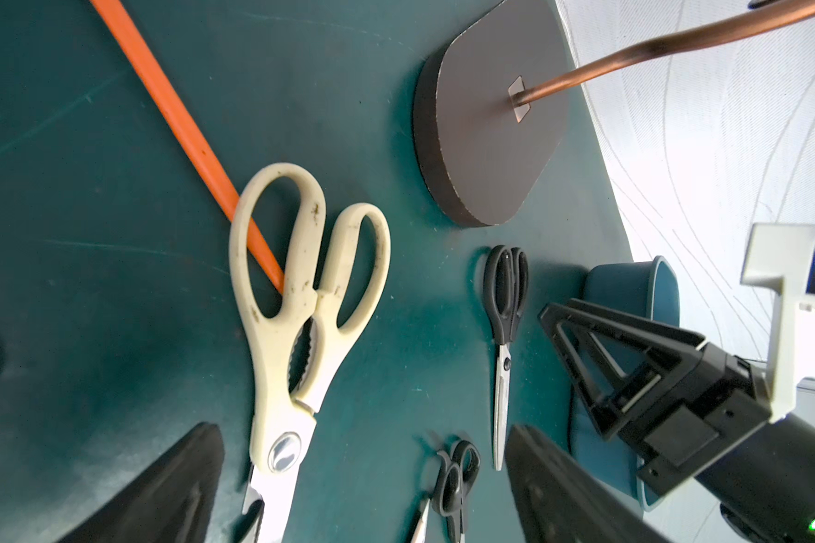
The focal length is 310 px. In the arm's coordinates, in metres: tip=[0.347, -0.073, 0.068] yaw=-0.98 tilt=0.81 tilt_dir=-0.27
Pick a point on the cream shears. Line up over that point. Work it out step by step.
Cream shears: at (305, 295)
Going straight down, the gripper lands at: (295, 396)
Offset right in the picture ≈ 0.003 m
Offset up in the picture ≈ 0.040 m
Picture right, in the arm's axes = (cos(yaw), sin(yaw)) = (cos(-0.98), sin(-0.98)) = (0.557, -0.830)
Picture up, in the arm's axes = (-sin(yaw), cos(yaw)) = (0.830, 0.557)
Move = offset right × picture right + offset up × picture up = 0.003 × (0.557, -0.830) + 0.040 × (0.830, 0.557) = (0.035, 0.020) m
Goal = tip + move = (0.347, -0.073) + (0.035, 0.020) = (0.382, -0.053) m
Length of the move = √(0.035² + 0.020²) = 0.040 m
Lined up to begin with (within 0.02 m)? 0.040 ≥ 0.02, so no
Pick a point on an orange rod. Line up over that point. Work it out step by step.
Orange rod: at (175, 109)
Going straight down, the gripper lands at: (295, 396)
Offset right in the picture ≈ -0.045 m
Offset up in the picture ≈ 0.102 m
Picture right, in the arm's axes = (cos(yaw), sin(yaw)) = (cos(-0.98), sin(-0.98)) = (0.557, -0.830)
Picture up, in the arm's axes = (-sin(yaw), cos(yaw)) = (0.830, 0.557)
Move = offset right × picture right + offset up × picture up = -0.045 × (0.557, -0.830) + 0.102 × (0.830, 0.557) = (0.060, 0.094) m
Goal = tip + move = (0.347, -0.073) + (0.060, 0.094) = (0.407, 0.021) m
Length of the move = √(0.060² + 0.094²) = 0.112 m
Lined up to begin with (within 0.02 m)? 0.112 ≥ 0.02, so no
